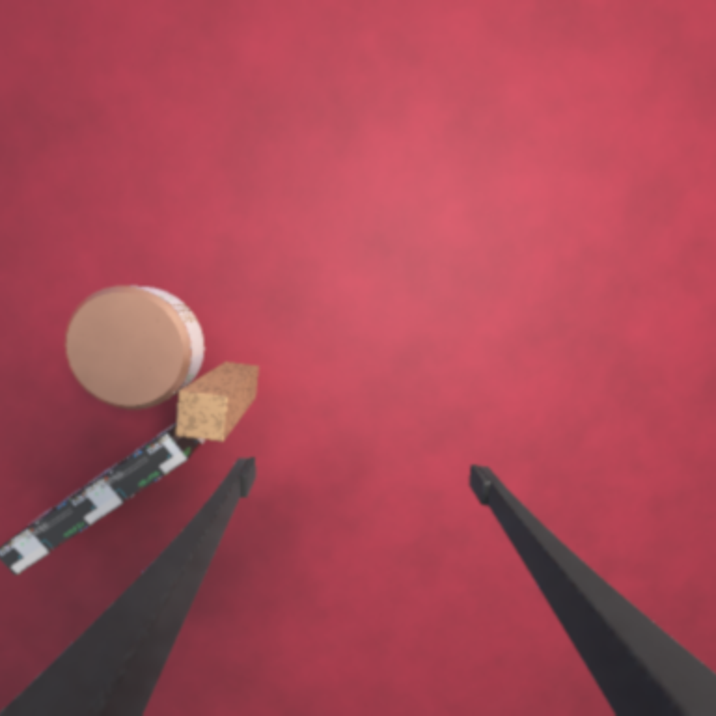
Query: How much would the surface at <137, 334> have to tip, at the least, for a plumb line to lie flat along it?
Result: 90 deg.
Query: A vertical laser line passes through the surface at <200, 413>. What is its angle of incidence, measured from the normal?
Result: 0 deg.
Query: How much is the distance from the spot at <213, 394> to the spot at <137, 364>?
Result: 0.089m.
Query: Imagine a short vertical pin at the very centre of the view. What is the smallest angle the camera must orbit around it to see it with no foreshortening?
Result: 80 deg.
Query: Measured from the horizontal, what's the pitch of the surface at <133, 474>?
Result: 1 deg.
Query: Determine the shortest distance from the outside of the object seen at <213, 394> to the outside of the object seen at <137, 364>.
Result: 0.016m.
